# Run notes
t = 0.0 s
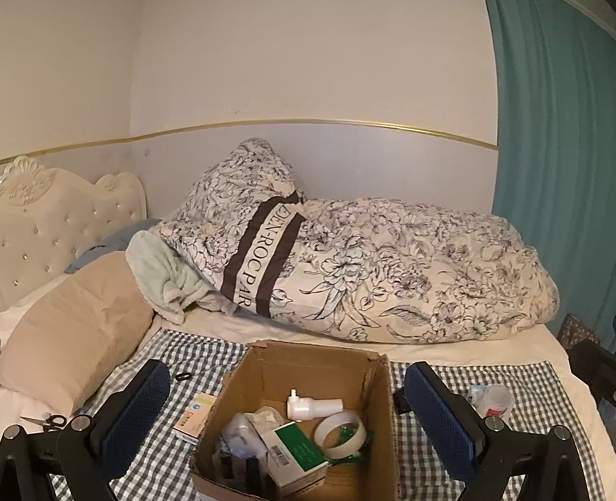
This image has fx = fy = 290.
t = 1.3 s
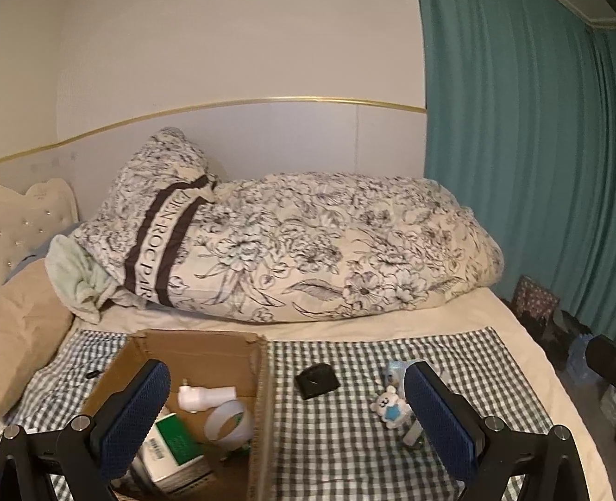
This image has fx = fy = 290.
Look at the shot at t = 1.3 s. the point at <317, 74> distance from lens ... 43.9 inches.
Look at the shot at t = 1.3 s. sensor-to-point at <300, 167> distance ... 50.5 inches.
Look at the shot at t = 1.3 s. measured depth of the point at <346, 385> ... 18.8 inches.
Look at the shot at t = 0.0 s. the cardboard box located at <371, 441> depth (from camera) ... 14.3 inches.
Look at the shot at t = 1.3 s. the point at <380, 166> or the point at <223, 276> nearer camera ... The point at <223, 276>.
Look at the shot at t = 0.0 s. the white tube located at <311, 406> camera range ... 17.3 inches.
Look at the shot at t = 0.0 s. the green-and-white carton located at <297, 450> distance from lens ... 12.4 inches.
